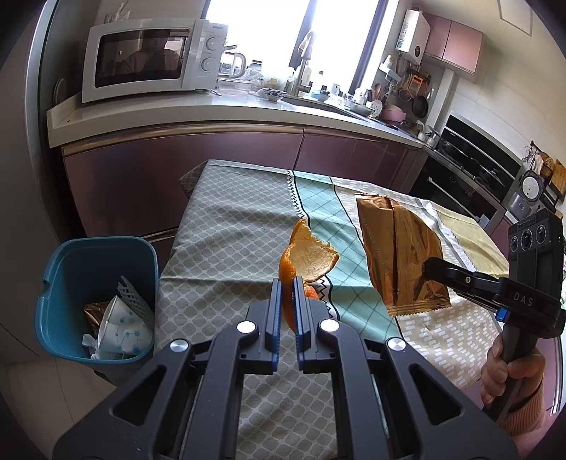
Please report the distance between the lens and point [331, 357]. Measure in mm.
67 millimeters
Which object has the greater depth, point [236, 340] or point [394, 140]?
point [394, 140]
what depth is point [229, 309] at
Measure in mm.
191 millimeters
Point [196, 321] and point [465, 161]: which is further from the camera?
point [465, 161]
